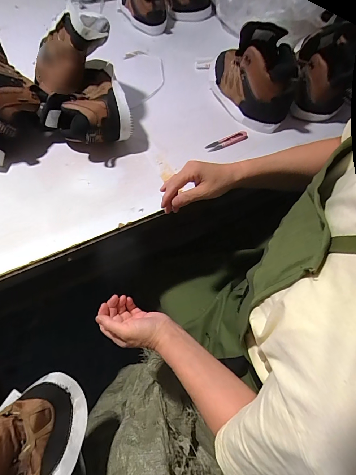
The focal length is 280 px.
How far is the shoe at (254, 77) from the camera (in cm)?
63.4
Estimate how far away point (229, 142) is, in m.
0.615
